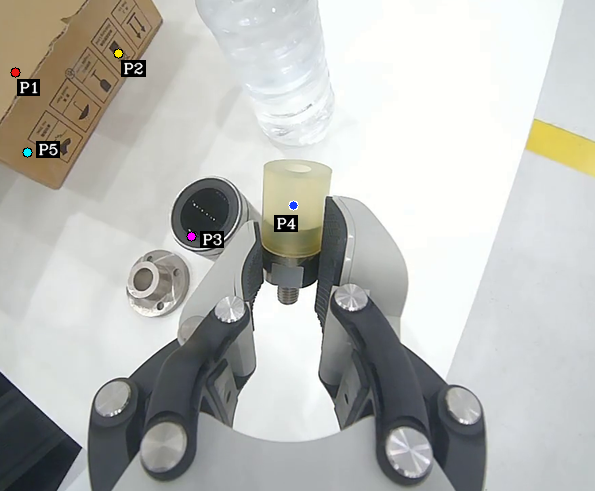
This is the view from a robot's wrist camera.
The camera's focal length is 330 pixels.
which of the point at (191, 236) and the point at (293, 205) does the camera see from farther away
point at (191, 236)
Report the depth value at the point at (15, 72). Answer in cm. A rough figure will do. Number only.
17
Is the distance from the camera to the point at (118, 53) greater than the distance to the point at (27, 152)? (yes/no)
Yes.
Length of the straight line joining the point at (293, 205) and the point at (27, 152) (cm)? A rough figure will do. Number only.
31
